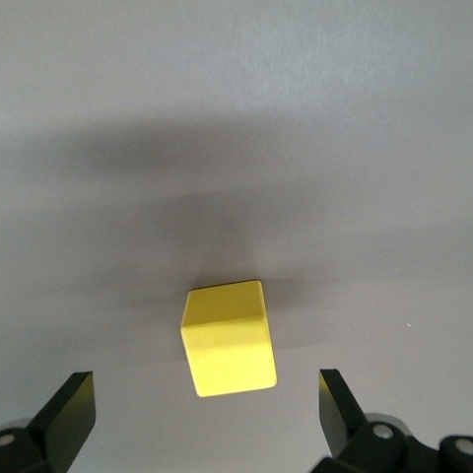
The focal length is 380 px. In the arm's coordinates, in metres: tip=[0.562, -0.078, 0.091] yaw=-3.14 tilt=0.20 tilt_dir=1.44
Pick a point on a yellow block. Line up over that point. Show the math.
Yellow block: at (228, 338)
Spot straight below the gripper: (216, 294)
Error right in the image ≈ 0.008 m
Error up in the image ≈ -0.014 m
Image right, in the arm's axes = (cos(yaw), sin(yaw)) = (cos(-3.14), sin(-3.14)) = (-1.000, -0.002)
Image up, in the arm's axes = (-sin(yaw), cos(yaw)) = (0.002, -1.000)
Move = error right × image right + error up × image up = 0.008 × (-1.000, -0.002) + (-0.014) × (0.002, -1.000) = (-0.008, 0.014) m
New position = tip + move = (0.562, -0.078) + (-0.008, 0.014) = (0.554, -0.064) m
Distance to move = √((-0.008)² + 0.014²) = 0.016 m
Lined up before moving (within 0.02 m)? 0.016 < 0.02, so yes
